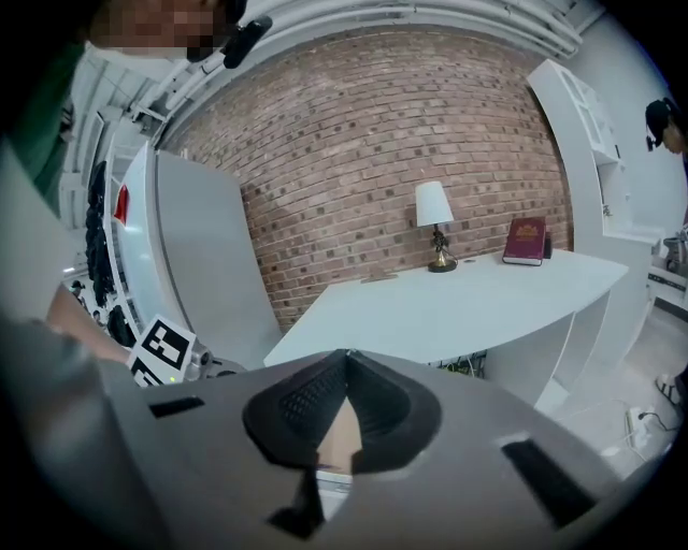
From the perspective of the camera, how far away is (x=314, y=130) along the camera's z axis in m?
0.72

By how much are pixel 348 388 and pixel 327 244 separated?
79.5 centimetres

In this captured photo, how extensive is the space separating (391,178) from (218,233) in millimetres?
860

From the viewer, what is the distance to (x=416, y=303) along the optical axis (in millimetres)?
456

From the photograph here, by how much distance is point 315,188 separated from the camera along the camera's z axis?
793mm

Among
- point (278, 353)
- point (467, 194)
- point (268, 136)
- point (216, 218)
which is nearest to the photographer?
point (278, 353)

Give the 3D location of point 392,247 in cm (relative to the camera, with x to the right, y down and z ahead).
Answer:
(23.4, -11.2, 80.2)

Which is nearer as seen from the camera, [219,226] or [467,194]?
[219,226]

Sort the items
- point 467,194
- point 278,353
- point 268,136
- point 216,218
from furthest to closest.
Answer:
point 268,136, point 467,194, point 216,218, point 278,353

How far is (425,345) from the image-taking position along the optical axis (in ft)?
0.93

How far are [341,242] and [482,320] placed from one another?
0.69m

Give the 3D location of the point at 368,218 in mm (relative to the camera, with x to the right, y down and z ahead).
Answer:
(107, -256, 789)

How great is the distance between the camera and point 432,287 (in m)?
0.53

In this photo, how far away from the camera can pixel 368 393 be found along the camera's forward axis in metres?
0.07

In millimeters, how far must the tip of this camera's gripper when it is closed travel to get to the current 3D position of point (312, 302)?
871

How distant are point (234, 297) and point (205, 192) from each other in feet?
1.63

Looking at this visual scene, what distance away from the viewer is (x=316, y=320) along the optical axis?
50.5 cm

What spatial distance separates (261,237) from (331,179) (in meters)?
0.53

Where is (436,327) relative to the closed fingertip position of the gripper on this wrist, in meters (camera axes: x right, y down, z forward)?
(0.208, 0.075, 0.218)

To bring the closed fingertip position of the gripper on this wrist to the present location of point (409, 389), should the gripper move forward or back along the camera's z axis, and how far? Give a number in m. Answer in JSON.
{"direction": "back", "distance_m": 0.054}

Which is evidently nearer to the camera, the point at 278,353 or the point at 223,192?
the point at 278,353

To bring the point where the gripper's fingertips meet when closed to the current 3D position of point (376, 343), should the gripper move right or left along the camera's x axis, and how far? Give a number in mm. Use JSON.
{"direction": "right", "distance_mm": 72}

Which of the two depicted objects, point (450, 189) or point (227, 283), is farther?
point (450, 189)

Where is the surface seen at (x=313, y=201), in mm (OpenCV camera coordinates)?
(-176, -360, 810)

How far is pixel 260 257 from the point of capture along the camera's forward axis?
0.93m

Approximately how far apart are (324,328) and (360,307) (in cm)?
14.2

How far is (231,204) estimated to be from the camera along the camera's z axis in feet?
2.35
